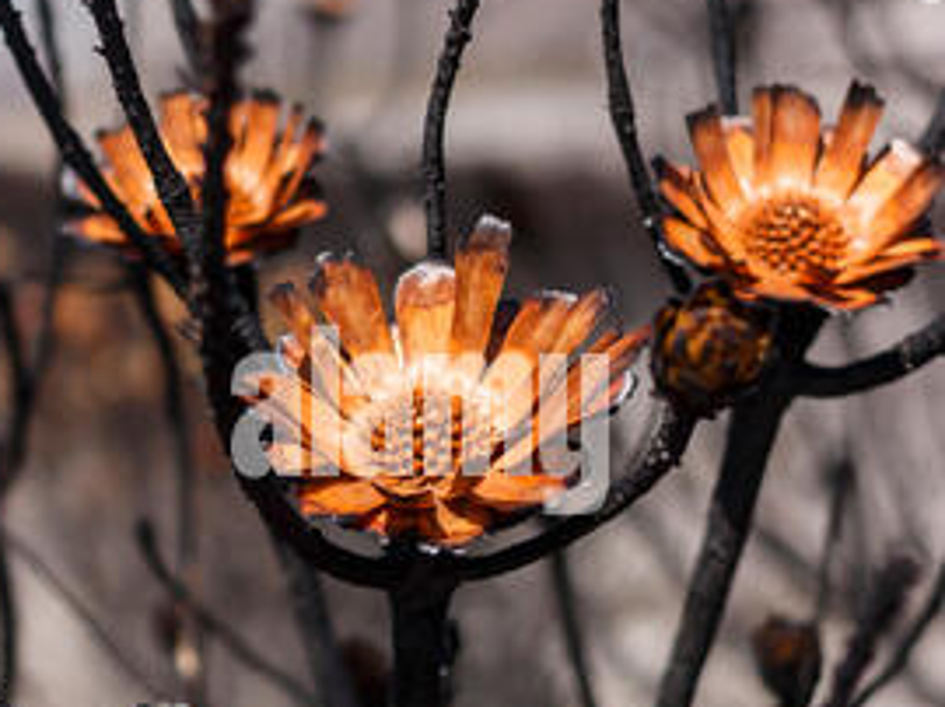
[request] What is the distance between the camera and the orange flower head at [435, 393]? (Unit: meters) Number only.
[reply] 0.484
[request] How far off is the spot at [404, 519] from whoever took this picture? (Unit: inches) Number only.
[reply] 17.4
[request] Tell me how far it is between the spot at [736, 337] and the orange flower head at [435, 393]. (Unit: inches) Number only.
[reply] 2.8
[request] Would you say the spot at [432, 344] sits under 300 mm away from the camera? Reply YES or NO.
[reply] NO
